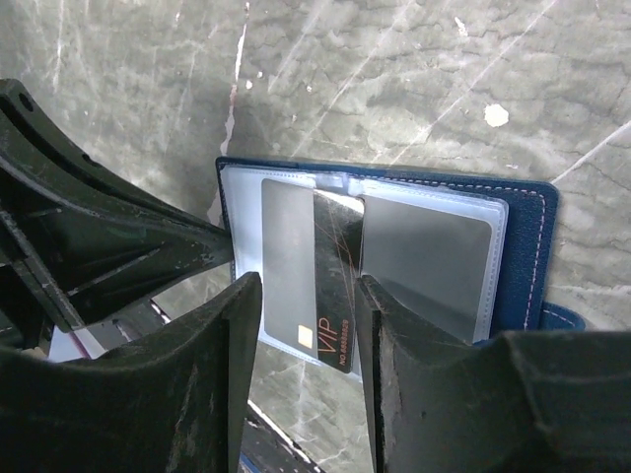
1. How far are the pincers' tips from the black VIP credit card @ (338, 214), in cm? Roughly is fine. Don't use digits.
three centimetres
